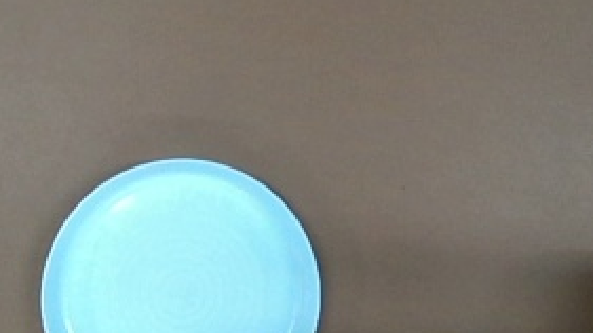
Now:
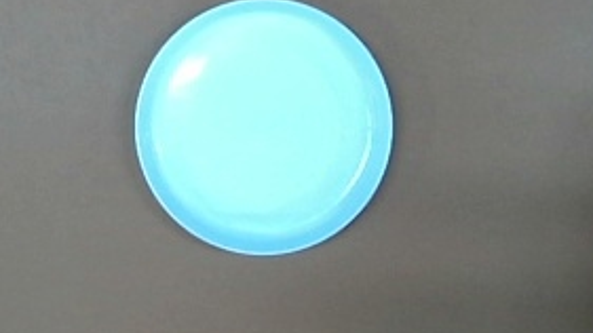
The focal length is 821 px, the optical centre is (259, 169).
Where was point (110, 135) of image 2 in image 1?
[14, 298]
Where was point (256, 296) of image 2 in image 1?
out of view
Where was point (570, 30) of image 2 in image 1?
[502, 198]
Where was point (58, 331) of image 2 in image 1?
out of view
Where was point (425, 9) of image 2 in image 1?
[356, 172]
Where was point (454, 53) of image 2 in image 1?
[385, 219]
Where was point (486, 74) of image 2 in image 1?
[417, 242]
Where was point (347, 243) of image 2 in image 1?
out of view
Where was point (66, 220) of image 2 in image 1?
out of view
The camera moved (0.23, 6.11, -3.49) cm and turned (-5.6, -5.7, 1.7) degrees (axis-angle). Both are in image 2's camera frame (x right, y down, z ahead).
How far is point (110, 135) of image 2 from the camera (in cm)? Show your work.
Same point in image 1: (14, 298)
Lens distortion: small
Corrected for the turn = (14, 298) rotated by (5.6, 5.7, -1.7) degrees = (105, 220)
Disparity in y = 220 − 135 = 85 px
Pixels from centre = 220 − 169 = 51 px
Depth = (focal length × move down − pixels from centre × move ahead) / disparity = (821 × 6.11 − 51 × (-3.49)) / 85 = (5016.31 − (-177.99)) / 85 = 5194.3 / 85 = 61.1 cm
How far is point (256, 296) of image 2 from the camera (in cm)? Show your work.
Same point in image 1: out of view, so can't triangulate
Depth by eye ≈ 61.9 cm
